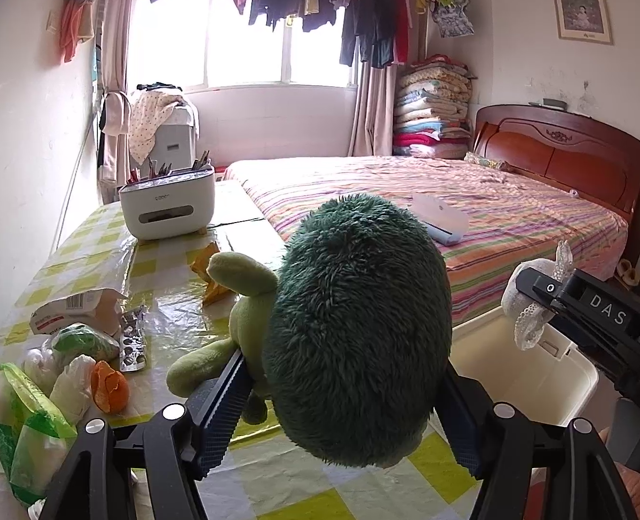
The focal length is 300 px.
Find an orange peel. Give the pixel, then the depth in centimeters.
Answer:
[108,387], 18.7 centimeters

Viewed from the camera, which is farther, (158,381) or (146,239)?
(146,239)

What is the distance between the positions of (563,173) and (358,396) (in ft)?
7.611

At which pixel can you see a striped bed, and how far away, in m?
(479, 214), 0.707 m

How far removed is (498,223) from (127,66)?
2012mm

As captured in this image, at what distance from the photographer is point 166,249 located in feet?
1.677

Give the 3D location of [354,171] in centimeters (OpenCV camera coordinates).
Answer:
(13.9, -36.2, 117.1)

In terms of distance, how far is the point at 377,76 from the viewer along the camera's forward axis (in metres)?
2.534

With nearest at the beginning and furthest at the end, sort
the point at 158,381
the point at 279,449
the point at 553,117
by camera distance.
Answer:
the point at 279,449
the point at 158,381
the point at 553,117

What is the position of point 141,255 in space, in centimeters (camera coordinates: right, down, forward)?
(-33.8, -1.3, 48.8)

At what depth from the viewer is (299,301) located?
8.5 cm

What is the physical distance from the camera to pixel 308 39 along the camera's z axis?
93.97 inches

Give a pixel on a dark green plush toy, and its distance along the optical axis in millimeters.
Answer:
[357, 329], 78 millimeters

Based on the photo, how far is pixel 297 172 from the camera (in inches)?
44.99

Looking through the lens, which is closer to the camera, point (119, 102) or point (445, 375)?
point (445, 375)

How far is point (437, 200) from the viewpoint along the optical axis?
1.841ft

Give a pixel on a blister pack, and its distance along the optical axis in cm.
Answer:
(132, 344), 26.9 cm

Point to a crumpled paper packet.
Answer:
(77,305)

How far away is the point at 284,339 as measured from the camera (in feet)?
0.275

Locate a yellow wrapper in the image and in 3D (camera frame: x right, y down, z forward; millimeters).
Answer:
(214,292), at (-132, 40, 354)

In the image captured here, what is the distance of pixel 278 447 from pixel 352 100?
320.1 centimetres

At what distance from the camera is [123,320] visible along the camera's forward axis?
293 mm

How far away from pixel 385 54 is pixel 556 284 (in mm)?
2776
